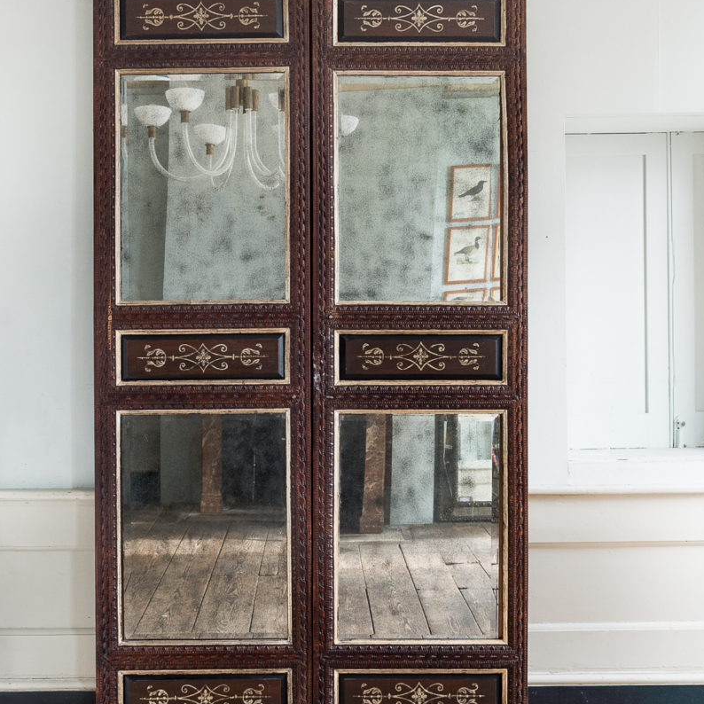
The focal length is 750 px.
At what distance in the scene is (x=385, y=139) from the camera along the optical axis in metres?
2.14

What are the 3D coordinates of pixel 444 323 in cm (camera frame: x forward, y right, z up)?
(215, 26, 8)

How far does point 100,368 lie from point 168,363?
194 mm

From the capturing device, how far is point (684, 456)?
2454mm

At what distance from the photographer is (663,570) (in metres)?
2.31

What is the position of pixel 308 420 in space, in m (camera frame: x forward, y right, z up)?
(2.13, -0.12, -0.19)

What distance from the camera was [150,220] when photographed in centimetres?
209

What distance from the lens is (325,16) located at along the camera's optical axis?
6.94 ft

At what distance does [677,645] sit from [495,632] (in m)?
0.58

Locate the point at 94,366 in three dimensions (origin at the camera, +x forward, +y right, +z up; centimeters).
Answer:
(213, -74, -4)

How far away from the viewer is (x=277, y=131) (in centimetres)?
211

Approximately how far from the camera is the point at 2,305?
7.11 feet

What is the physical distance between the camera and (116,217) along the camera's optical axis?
81.9 inches

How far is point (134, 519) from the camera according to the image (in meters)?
2.11

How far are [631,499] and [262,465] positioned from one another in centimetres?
110

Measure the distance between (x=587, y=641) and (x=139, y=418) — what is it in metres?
1.48

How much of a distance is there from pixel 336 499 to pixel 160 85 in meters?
1.27

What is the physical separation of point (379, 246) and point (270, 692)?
4.31 ft
